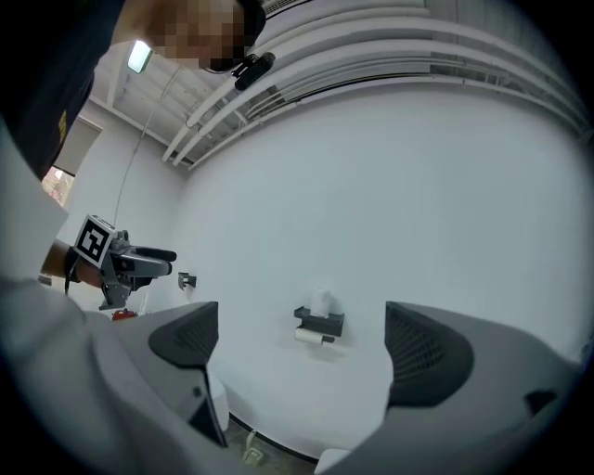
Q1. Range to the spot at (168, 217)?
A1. 1543 mm

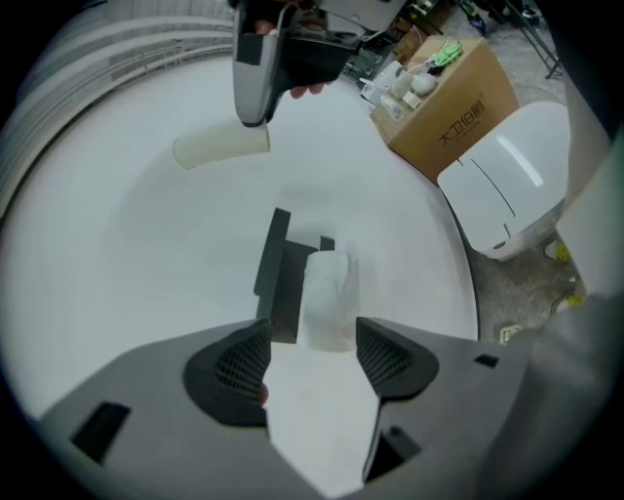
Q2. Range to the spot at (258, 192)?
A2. 271 mm

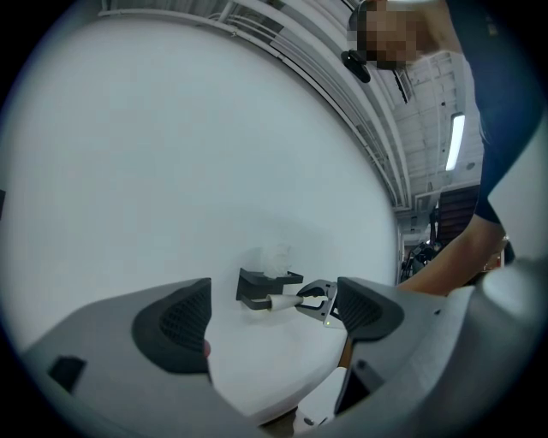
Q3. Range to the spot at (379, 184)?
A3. 1644 mm

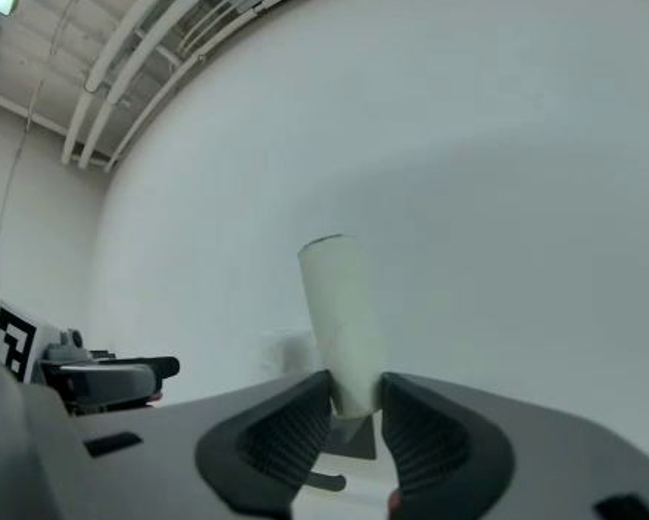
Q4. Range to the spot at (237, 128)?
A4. 524 mm

